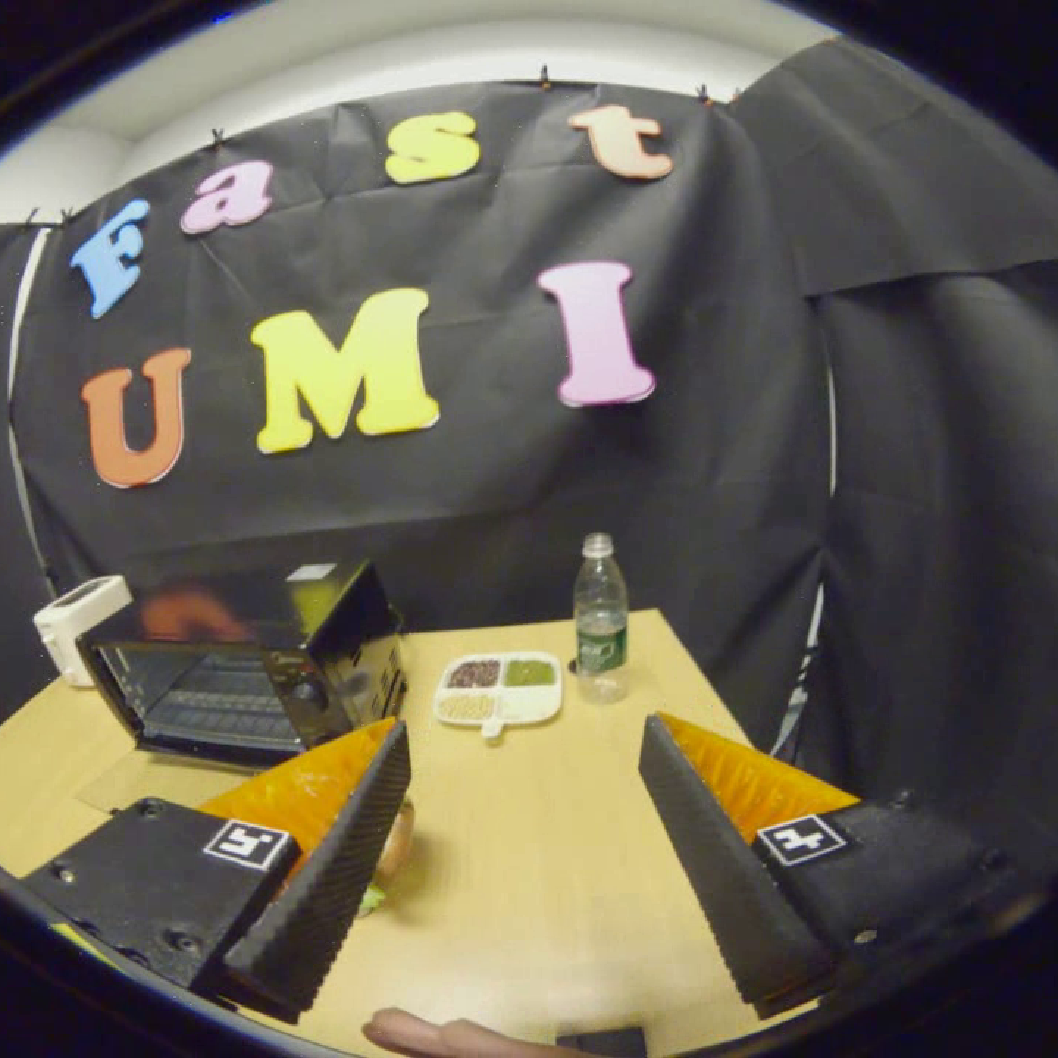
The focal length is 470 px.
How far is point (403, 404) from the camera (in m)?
0.788
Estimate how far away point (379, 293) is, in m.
0.731
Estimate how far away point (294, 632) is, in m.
0.395
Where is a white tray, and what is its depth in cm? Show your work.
Location: (523, 703)
Edge pixels: (435, 695), (562, 695)
Span in the image = 562 - 435 = 127 px
True span ≈ 15.8 cm
Depth = focal length · true span / span in the image = 470 · 15.8 / 127 = 58.5 cm
